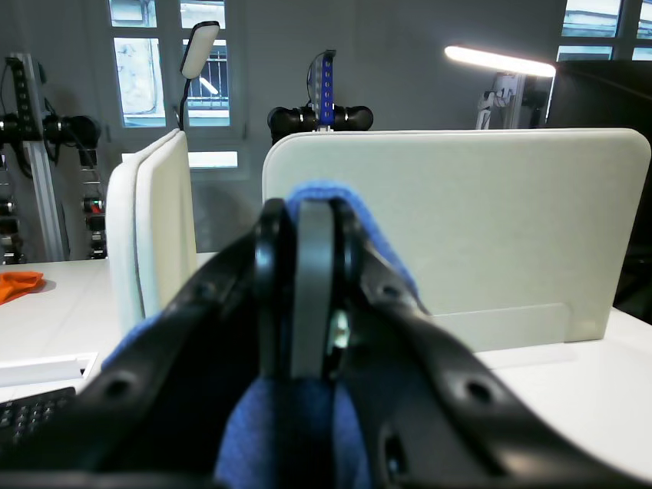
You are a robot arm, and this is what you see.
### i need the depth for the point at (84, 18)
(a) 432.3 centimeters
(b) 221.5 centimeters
(b)

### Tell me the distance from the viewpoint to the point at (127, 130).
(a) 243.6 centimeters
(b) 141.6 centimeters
(a)

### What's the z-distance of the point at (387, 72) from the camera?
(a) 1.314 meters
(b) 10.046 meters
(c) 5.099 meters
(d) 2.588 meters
(d)

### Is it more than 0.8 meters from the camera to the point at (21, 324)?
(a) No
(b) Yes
(b)

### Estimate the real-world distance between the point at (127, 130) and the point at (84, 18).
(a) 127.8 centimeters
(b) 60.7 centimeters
(b)

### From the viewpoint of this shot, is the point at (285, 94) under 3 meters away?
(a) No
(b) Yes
(b)

